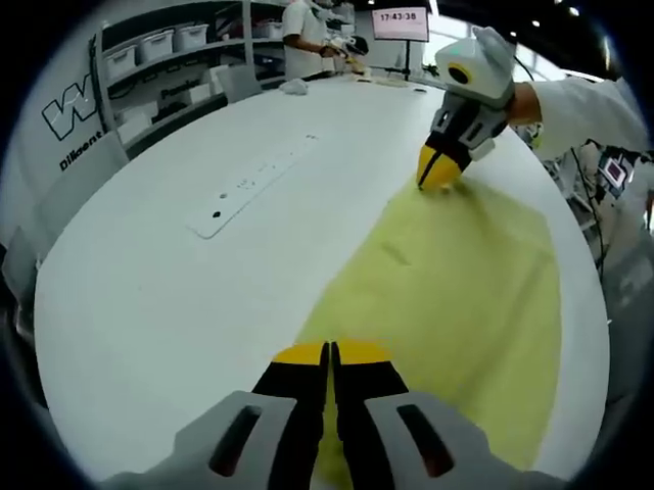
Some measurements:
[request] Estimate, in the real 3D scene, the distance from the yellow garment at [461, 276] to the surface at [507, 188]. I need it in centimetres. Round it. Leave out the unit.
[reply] 25
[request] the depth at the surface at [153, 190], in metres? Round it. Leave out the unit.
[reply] 0.28
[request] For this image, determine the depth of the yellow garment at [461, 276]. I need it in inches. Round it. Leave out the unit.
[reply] 6
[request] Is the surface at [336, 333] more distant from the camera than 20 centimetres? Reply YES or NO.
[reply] NO
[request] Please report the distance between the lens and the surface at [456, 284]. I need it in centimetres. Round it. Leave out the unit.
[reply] 16
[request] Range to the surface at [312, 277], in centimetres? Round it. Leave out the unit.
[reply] 17
